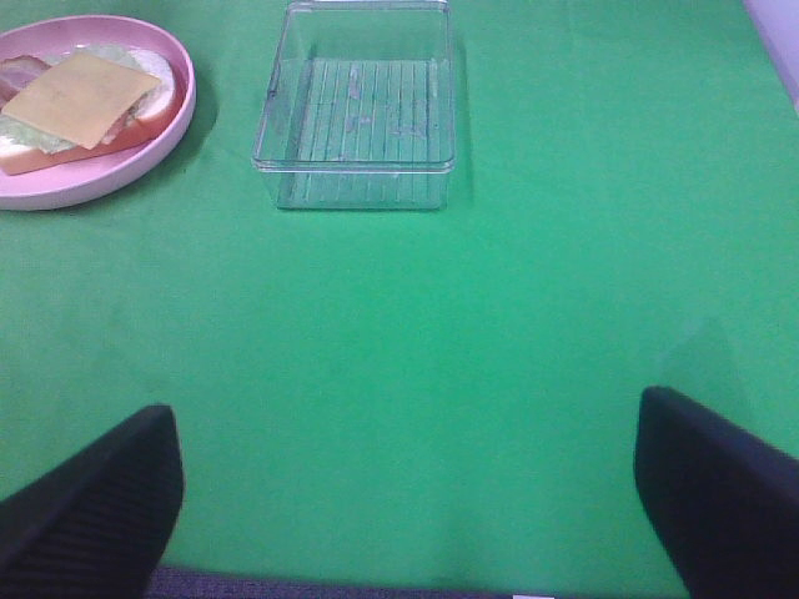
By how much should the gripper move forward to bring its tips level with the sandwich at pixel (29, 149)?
0.355 m.
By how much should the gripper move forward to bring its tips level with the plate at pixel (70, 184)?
0.322 m.
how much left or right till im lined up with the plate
0.215 m to the left.
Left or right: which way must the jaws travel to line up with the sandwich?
Left.
